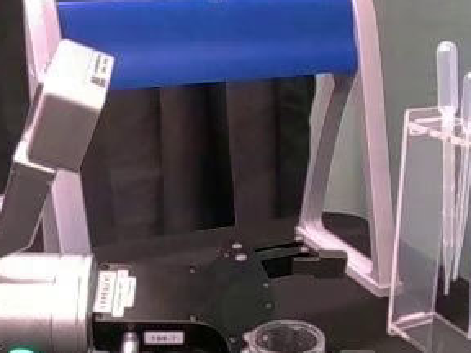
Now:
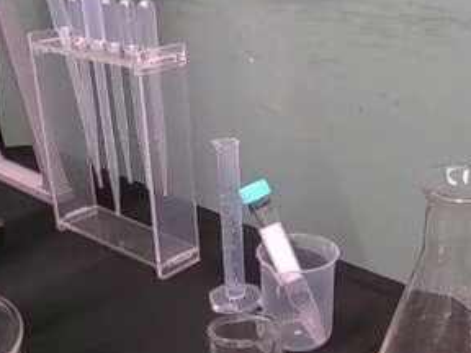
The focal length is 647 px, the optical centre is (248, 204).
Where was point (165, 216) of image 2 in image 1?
out of view
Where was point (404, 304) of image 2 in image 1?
out of view
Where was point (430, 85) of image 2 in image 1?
out of view
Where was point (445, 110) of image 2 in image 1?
out of view
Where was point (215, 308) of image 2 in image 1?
out of view
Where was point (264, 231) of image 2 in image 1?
out of view
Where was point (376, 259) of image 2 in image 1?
out of view
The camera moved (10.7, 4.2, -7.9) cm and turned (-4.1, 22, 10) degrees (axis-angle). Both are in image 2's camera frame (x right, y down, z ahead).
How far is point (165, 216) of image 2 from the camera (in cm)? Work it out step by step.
Same point in image 1: out of view, so can't triangulate
Depth by eye ≈ 53.8 cm
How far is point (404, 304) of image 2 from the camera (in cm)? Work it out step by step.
Same point in image 1: out of view, so can't triangulate
Depth by eye ≈ 35.9 cm
